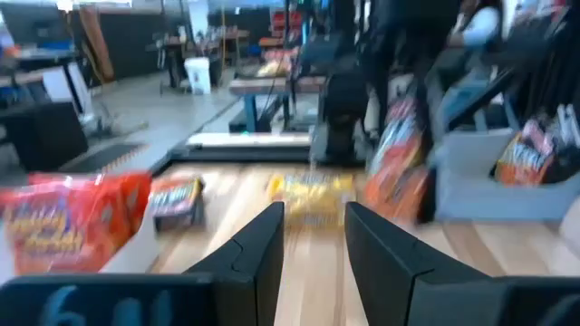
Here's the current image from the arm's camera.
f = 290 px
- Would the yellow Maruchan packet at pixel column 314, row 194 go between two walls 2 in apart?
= no
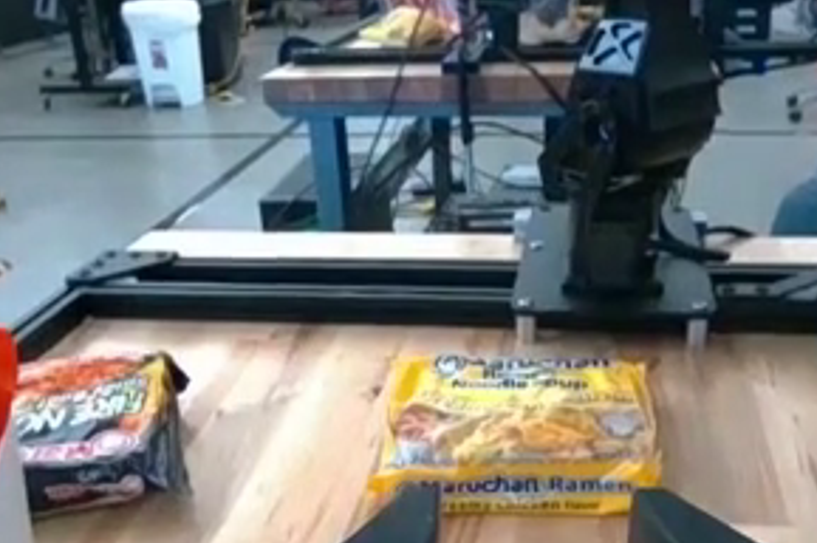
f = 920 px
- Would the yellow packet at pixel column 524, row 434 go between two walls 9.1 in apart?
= yes
